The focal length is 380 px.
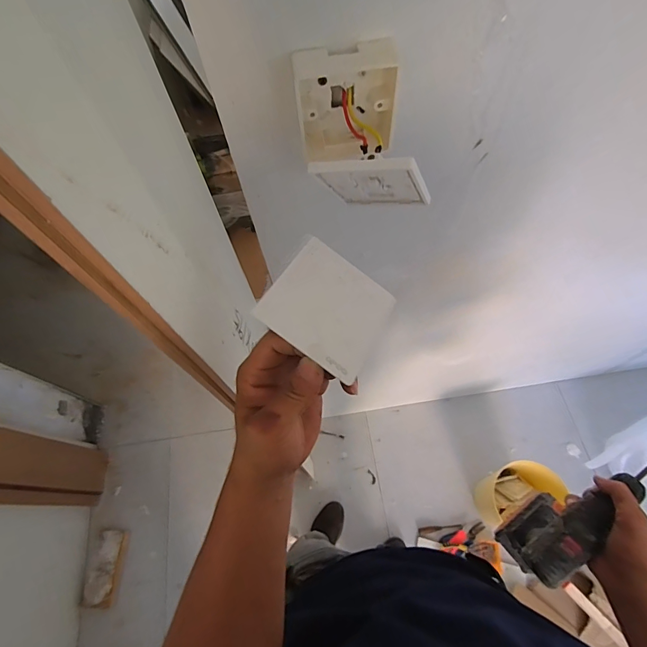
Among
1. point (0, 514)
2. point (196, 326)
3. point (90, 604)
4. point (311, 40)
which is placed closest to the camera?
point (196, 326)

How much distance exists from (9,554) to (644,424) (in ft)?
6.911

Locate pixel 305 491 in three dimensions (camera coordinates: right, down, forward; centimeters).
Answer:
(-6.3, 59.9, 136.9)

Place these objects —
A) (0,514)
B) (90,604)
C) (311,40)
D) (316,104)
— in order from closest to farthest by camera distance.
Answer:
1. (311,40)
2. (316,104)
3. (0,514)
4. (90,604)

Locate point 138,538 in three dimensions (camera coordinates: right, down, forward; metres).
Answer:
(-0.662, 0.772, 1.374)

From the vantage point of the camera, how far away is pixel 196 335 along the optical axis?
27.6 cm

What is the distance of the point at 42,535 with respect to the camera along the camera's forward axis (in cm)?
123.4

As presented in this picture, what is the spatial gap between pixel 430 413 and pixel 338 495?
0.470 metres

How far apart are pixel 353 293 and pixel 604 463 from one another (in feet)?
4.831

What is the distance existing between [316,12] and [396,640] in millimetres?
477

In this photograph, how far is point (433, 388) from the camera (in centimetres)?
150.3

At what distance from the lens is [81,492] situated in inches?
53.75

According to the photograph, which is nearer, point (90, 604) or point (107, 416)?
point (90, 604)

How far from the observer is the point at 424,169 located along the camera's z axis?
1174 millimetres

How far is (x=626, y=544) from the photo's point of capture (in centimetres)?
42.9

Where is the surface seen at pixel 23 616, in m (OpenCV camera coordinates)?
(-0.904, 0.884, 1.155)

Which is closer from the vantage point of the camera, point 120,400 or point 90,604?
point 90,604

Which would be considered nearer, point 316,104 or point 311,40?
point 311,40

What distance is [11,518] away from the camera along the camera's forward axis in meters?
1.151

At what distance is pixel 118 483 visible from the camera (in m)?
1.432

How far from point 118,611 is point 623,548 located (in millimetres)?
1481

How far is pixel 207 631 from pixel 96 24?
0.416m

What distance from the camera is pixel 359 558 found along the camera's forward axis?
1.609 feet
